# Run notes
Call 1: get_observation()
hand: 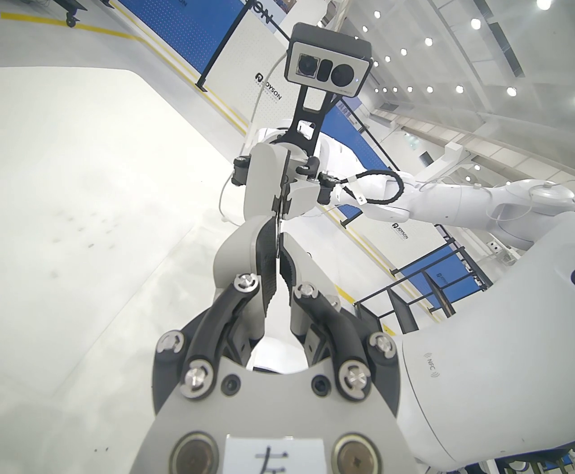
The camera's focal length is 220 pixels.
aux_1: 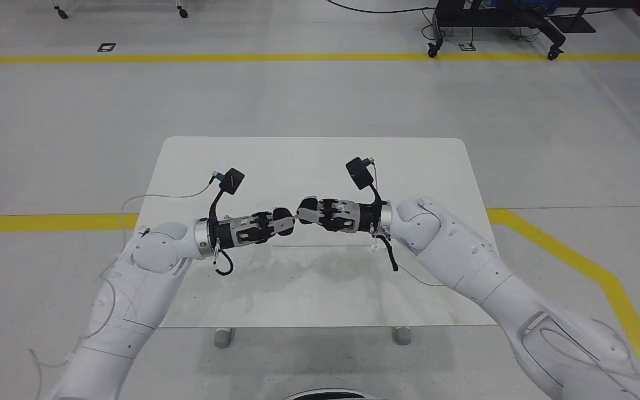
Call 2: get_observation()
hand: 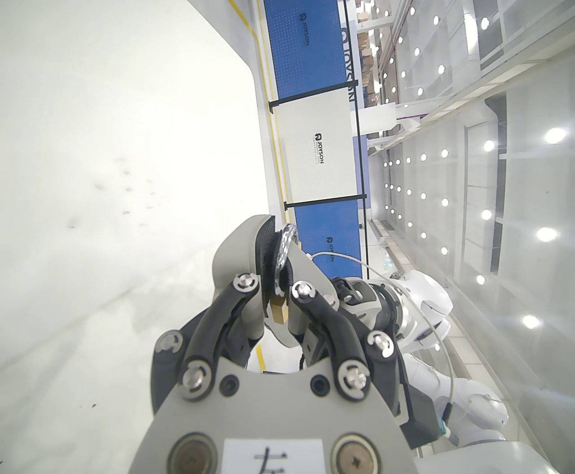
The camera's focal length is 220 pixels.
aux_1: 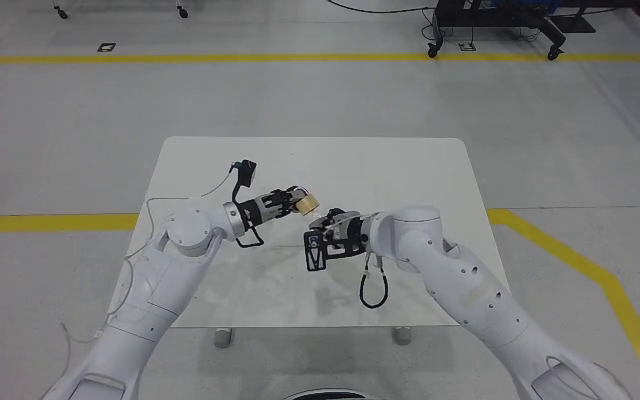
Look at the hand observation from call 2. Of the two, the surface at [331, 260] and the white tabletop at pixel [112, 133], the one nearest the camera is the white tabletop at pixel [112, 133].
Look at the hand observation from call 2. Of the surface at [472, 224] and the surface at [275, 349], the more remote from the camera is the surface at [472, 224].
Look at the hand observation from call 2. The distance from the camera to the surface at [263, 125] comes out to 9ft.
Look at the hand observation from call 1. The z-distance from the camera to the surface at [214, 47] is 8ft.
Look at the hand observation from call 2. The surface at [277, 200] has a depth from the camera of 11ft.
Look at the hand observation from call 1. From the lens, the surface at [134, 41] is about 7ft away.
